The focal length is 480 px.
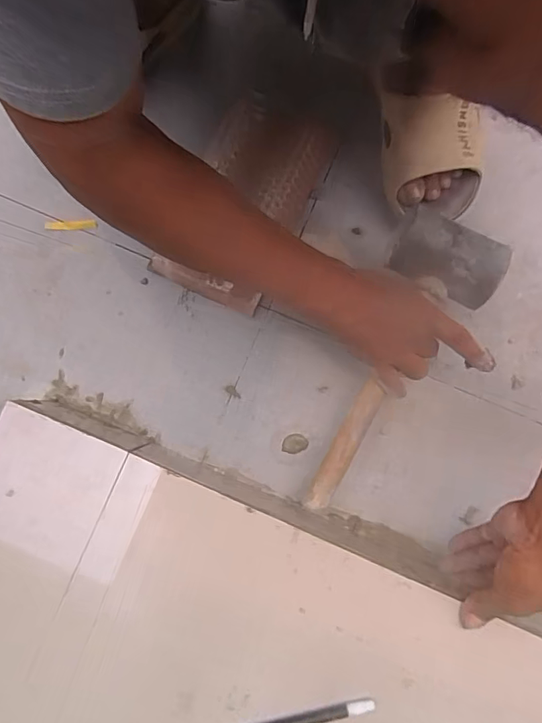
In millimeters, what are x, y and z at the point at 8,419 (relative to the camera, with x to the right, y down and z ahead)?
(-235, 52, 419)

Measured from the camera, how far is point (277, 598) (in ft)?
1.375

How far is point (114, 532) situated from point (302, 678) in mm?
202

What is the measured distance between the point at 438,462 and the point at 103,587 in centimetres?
36.7

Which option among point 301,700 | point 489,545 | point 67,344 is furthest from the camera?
point 67,344

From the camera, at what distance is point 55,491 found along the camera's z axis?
420 millimetres

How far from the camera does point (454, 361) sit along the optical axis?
0.544 m

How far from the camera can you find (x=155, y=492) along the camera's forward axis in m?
0.422

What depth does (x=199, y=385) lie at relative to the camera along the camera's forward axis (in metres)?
0.530

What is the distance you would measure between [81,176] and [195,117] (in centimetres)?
26.4

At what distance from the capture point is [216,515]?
428mm

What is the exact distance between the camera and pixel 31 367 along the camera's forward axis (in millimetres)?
524

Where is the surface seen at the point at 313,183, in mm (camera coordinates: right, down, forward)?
(50, -209, 556)

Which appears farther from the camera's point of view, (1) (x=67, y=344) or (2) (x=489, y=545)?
(1) (x=67, y=344)

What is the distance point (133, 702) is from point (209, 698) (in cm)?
6.4

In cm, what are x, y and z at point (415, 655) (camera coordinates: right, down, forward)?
(12.3, 25.1, 41.7)

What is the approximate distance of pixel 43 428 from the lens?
42.2 cm

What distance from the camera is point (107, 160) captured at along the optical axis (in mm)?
318

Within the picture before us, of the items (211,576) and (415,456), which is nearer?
(211,576)

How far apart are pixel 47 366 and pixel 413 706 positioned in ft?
1.580

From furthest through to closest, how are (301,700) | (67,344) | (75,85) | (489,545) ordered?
(67,344), (489,545), (301,700), (75,85)

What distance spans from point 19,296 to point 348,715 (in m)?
0.527

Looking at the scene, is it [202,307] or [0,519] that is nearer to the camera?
[0,519]
